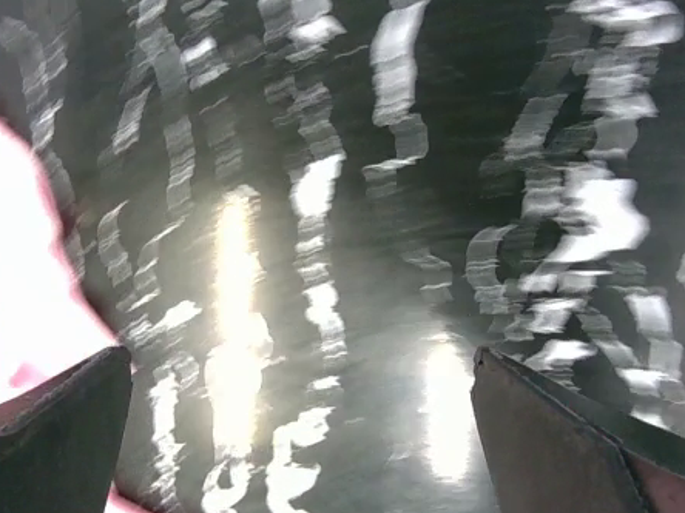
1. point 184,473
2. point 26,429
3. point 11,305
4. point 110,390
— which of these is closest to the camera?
point 26,429

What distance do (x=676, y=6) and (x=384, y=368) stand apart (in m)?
0.194

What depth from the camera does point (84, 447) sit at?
0.114 metres

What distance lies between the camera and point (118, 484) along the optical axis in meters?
0.342

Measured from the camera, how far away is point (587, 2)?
0.250 m

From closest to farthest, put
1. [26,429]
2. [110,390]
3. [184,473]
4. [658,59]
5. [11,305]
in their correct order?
[26,429] < [110,390] < [658,59] < [11,305] < [184,473]

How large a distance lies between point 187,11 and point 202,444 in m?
0.223

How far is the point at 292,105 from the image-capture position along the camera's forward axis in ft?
0.919

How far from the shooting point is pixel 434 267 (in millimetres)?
282

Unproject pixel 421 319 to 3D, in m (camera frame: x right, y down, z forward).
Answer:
(0.037, 0.030, 0.288)

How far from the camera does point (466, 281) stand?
28.0 cm

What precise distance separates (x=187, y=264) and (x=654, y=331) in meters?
0.220

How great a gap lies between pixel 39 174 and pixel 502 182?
234 millimetres

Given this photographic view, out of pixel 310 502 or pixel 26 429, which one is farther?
pixel 310 502

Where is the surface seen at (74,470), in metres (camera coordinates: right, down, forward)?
(-0.051, 0.041, 0.109)

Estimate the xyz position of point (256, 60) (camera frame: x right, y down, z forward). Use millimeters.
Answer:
(-40, -90, 279)

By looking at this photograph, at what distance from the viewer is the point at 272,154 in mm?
287

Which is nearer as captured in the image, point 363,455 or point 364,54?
point 364,54

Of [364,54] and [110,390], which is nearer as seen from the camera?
[110,390]

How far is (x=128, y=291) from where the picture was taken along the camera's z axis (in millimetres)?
316

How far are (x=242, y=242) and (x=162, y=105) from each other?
0.077 m

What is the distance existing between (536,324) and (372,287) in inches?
2.99

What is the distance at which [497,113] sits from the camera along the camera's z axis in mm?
264
